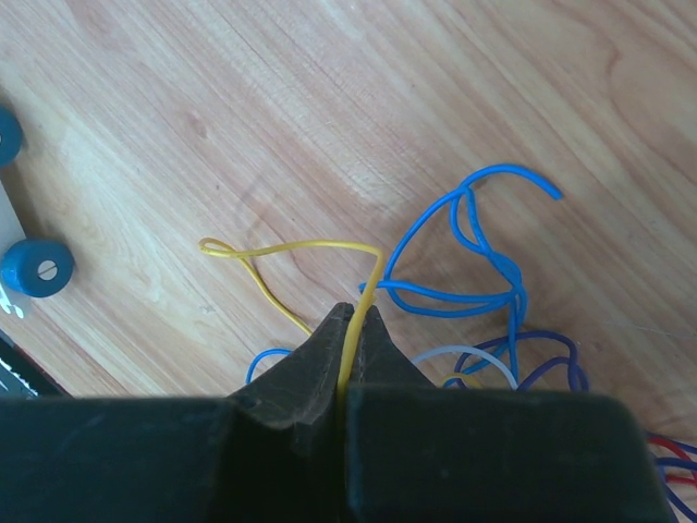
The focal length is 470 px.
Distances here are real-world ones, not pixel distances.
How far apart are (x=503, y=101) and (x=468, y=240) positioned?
39mm

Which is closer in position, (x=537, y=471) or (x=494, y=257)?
(x=537, y=471)

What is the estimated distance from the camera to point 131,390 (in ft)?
0.923

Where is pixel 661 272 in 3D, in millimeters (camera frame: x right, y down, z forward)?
(78, 3, 112)

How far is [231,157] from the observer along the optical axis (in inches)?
6.17

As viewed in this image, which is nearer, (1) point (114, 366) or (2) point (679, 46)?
(2) point (679, 46)

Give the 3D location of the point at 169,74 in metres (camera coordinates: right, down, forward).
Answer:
(-0.057, -0.060, 0.152)

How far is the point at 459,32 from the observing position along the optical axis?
0.107 meters

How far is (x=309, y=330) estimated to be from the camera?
0.598 feet

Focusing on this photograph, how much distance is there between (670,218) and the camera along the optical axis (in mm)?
105

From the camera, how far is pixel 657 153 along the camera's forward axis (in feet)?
0.328

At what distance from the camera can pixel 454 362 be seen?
0.156 metres

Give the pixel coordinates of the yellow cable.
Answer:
(282,247)

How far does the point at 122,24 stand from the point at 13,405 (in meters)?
0.152

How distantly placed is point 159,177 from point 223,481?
0.532 ft

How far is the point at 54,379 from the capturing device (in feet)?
1.072

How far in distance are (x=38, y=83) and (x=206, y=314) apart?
0.111 meters

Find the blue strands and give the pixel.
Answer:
(456, 294)

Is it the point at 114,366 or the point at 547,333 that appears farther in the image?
the point at 114,366
